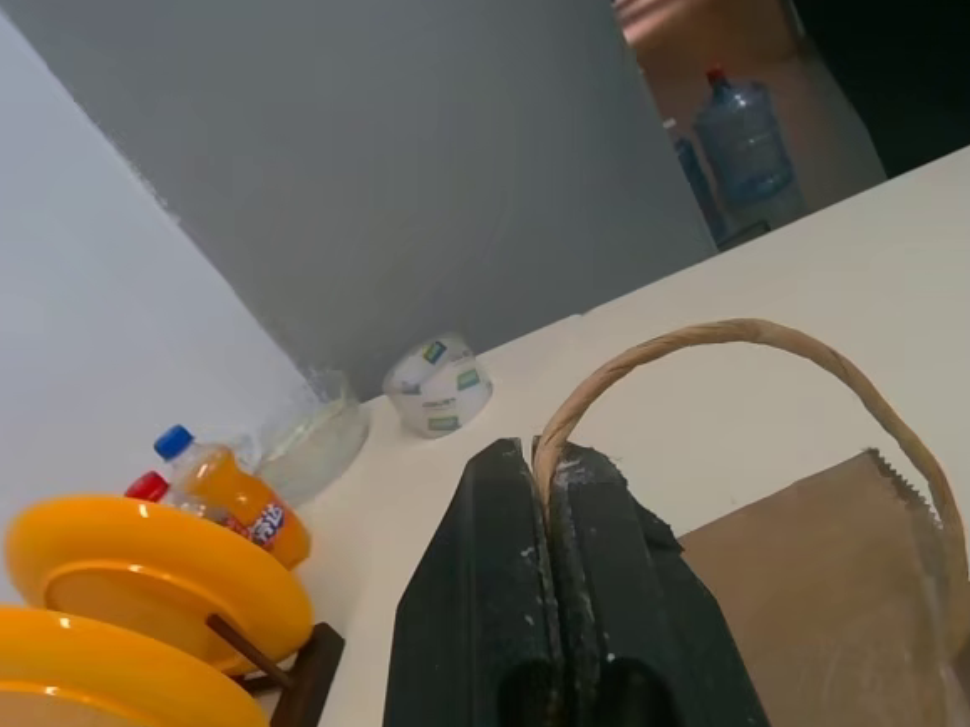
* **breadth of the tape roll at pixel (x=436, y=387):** 8.7 cm.
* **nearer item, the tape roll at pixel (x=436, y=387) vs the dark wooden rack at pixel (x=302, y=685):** The dark wooden rack.
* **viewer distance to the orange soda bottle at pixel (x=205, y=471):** 52.0 cm.
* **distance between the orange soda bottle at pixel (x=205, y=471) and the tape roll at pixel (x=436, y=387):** 20.4 cm.
